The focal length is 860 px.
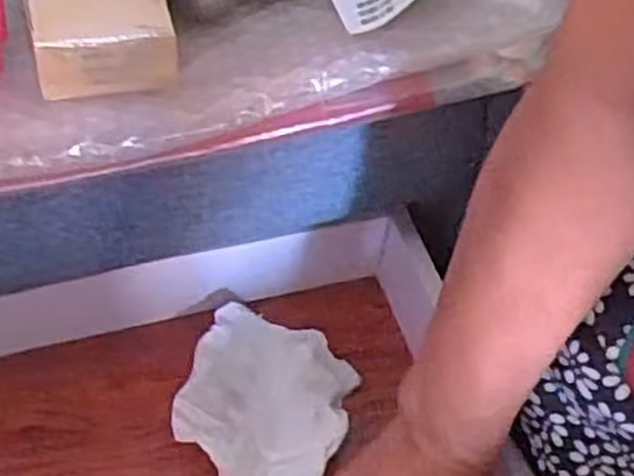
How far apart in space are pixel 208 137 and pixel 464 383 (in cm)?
15.8

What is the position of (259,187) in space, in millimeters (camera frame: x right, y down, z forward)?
(-29, -26, 443)

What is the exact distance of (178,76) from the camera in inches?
15.78

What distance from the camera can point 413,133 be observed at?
1.470ft

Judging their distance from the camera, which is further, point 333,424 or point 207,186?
point 333,424

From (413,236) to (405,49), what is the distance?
159mm

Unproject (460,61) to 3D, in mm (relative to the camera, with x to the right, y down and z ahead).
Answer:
(68, -84, 407)

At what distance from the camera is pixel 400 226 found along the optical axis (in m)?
0.54

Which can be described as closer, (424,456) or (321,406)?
(424,456)

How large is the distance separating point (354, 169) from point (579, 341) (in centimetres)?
15.0

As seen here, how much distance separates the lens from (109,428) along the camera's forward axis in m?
0.52

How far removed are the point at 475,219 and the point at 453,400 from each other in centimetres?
8.7

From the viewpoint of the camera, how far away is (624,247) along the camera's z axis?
32.7 cm

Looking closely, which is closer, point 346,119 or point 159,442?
point 346,119

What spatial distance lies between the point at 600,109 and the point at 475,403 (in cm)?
15.4

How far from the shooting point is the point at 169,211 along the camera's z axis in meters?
0.43

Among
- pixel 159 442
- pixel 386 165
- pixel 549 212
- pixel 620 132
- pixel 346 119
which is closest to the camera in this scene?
pixel 620 132

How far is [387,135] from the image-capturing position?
44.5 centimetres

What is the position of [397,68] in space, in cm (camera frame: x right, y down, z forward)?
(3.7, -7.8, 39.7)

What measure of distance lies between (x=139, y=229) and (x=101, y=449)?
0.509ft

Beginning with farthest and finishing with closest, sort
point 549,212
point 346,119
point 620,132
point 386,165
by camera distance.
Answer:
point 386,165 > point 346,119 > point 549,212 > point 620,132

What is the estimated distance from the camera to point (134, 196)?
416mm

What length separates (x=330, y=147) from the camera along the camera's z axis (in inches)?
17.33
